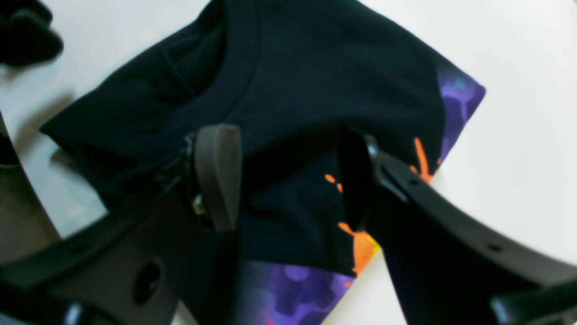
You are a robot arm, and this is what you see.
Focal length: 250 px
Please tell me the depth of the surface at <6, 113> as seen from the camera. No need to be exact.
0.19 m

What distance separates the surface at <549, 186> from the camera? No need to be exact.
0.21 m

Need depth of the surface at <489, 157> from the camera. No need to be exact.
0.21 m

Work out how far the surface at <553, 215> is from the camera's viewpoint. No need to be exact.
0.20 m

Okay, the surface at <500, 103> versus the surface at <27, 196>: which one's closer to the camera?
The surface at <27, 196>

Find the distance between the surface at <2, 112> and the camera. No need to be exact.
0.19 m

